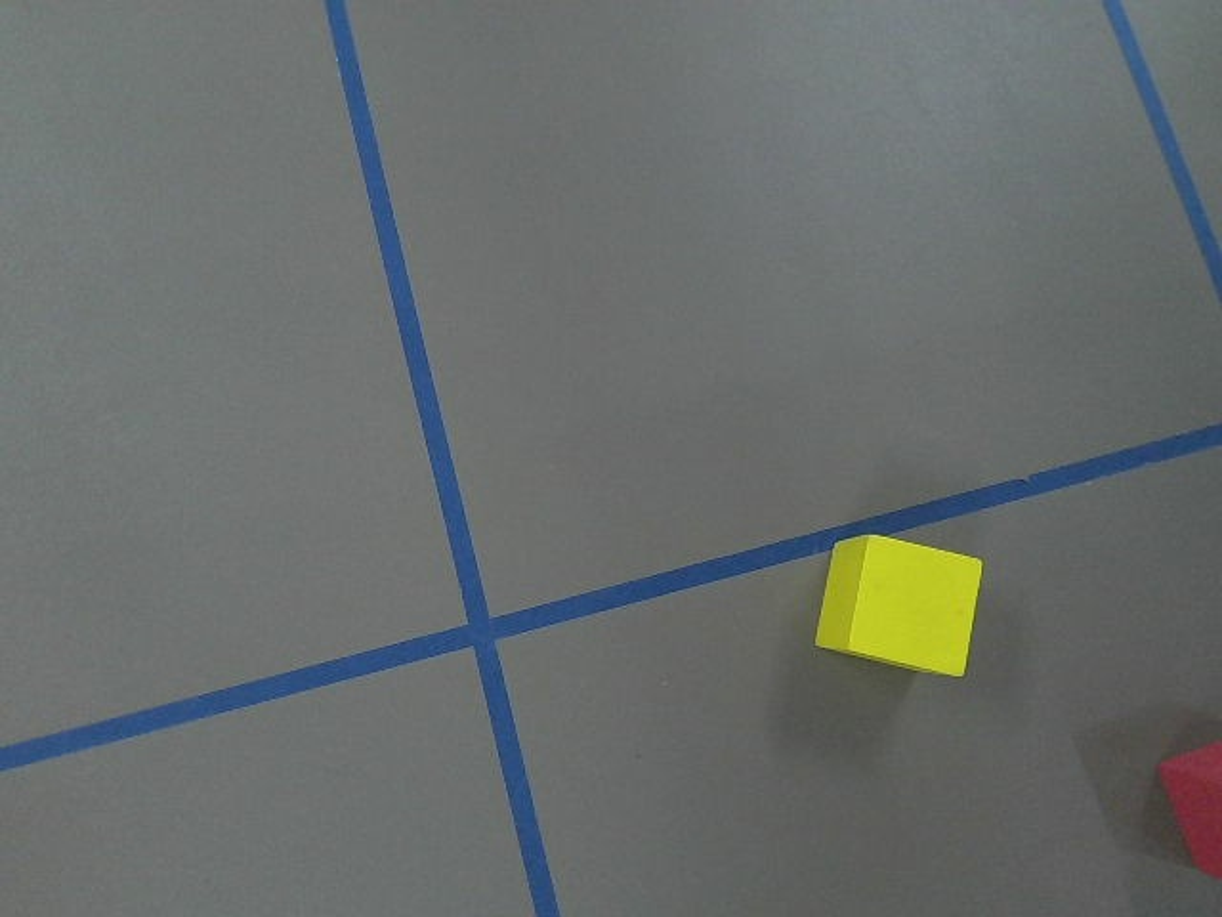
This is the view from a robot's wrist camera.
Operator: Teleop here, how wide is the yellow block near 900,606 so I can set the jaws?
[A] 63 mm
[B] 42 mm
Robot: [A]
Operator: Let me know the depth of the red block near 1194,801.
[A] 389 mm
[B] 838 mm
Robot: [A]
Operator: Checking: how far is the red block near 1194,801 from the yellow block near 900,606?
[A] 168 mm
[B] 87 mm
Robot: [A]
